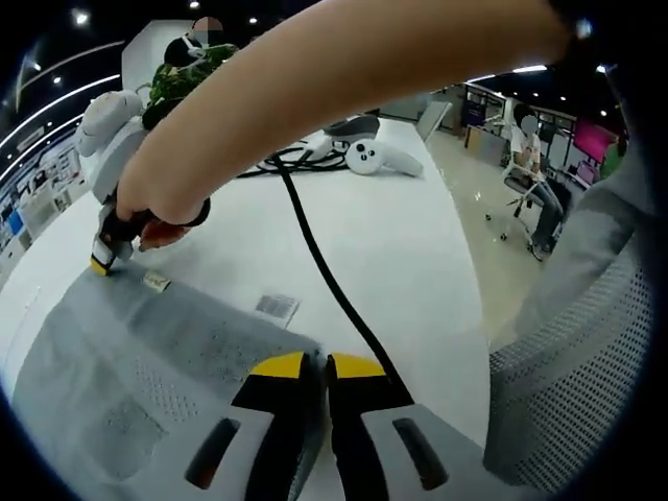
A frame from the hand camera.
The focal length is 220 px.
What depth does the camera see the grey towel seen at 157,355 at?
Close to 11.1 centimetres.

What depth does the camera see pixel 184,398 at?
Close to 9.3 centimetres.

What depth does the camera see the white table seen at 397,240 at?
Close to 21.6 centimetres.

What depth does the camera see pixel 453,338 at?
Close to 13.2 centimetres.

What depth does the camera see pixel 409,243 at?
Close to 21.3 centimetres.

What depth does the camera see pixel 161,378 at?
Close to 9.9 centimetres.

